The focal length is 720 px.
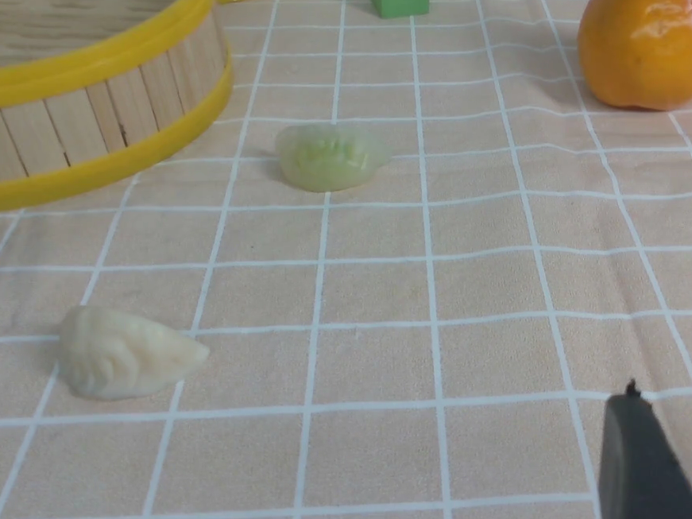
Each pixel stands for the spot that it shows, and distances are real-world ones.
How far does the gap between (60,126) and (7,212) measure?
0.051 m

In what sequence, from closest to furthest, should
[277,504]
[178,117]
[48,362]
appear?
[277,504], [48,362], [178,117]

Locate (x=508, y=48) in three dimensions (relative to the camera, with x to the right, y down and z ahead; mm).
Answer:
(105, -138, 463)

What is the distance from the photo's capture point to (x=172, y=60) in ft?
1.235

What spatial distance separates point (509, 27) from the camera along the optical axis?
0.484 m

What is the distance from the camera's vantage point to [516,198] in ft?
1.145

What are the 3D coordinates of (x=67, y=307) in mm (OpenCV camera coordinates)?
(-116, 21, 319)

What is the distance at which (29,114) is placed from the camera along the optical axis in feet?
1.137

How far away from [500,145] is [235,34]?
0.214 meters

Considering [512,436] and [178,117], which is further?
[178,117]

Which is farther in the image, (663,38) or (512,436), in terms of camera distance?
(663,38)

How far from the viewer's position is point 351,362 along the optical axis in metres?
0.284

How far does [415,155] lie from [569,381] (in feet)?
0.538

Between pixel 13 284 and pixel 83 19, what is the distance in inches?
7.60

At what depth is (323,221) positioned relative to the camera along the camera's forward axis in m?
0.349

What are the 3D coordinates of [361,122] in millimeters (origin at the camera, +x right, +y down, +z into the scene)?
(9, -78, 413)

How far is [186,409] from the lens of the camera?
0.273 meters

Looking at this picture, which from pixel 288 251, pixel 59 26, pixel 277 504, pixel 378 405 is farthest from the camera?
pixel 59 26

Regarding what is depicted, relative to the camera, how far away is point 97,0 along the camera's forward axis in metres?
0.469

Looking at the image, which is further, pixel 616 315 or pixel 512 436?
pixel 616 315

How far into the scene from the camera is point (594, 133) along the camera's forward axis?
0.386 m

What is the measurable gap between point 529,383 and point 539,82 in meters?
0.230

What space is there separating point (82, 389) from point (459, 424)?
5.56 inches
